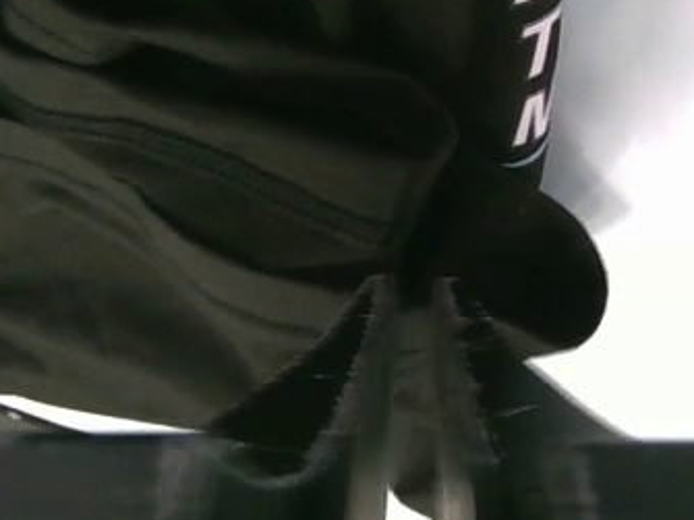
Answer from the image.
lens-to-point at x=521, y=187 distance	0.154 metres
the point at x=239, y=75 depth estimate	0.144 metres
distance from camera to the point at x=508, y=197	0.155 metres
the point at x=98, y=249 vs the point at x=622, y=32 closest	The point at x=622, y=32
